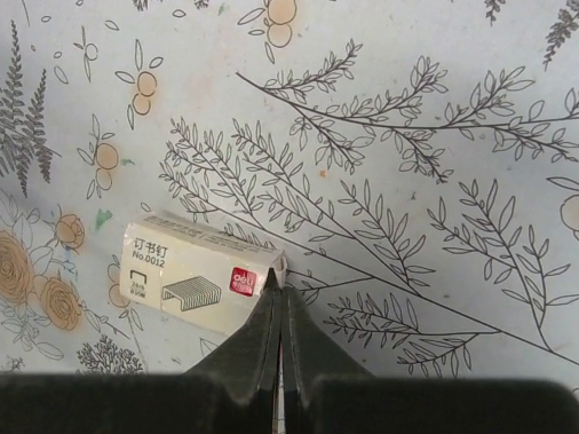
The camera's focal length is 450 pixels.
camera to pixel (322,245) distance pls
(in inches) Use a full sentence.
The camera sees pixel (322,245) at a depth of 5.9 in.

I want to know how far the packet at (195,276) is from the camera. (in inches) Use a full sentence.
Seen from the camera, the packet at (195,276) lies at a depth of 5.9 in.

How far does the packet at (195,276) sit from pixel (137,369) (inches)? Use a full sentence.
As the crow flies, pixel (137,369) to the packet at (195,276) is 3.1 in.

Estimate how far from the lens pixel (31,307) is. (in inches) Use a full sentence.
The distance from the camera to pixel (31,307) comes out to 9.0 in.

is pixel (365,219) closer than 7 in to the camera
(yes/no)
yes

